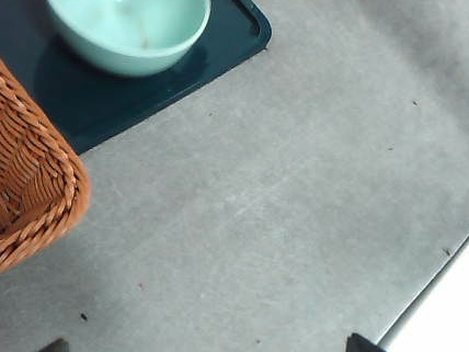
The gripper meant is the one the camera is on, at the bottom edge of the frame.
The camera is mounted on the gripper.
sideways and up-down gripper shift to the bowl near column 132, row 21: 7 centimetres to the left and 9 centimetres up.
the black tray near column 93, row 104 distance from fingertips: 30 centimetres.
distance from camera to the bowl: 42 centimetres.
